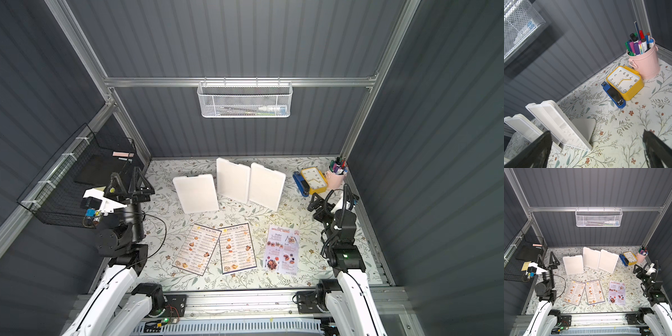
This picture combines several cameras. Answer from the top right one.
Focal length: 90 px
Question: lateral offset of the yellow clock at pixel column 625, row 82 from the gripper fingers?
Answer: Looks like 10.6 cm right.

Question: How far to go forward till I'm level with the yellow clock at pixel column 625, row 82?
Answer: 28.7 cm or so.

